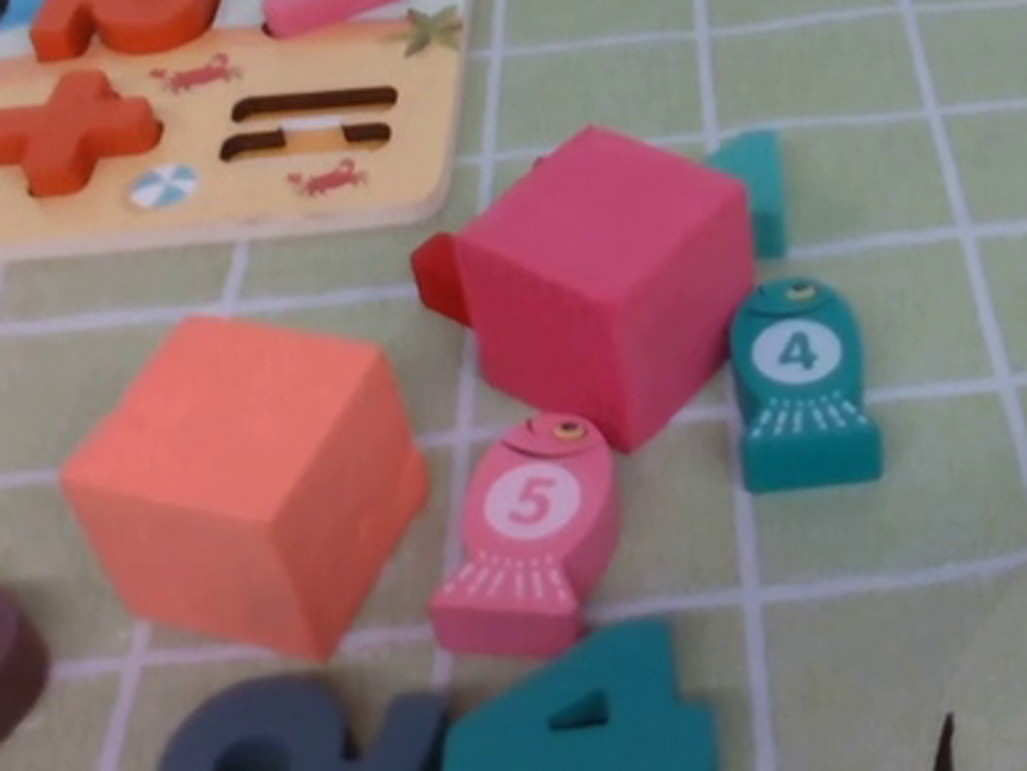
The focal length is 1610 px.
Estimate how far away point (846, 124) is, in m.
0.379
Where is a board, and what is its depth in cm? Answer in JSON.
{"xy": [316, 132], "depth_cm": 37.8}
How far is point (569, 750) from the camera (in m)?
0.244
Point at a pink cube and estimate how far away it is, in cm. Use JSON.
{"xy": [604, 273], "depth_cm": 28.4}
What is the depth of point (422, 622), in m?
0.279
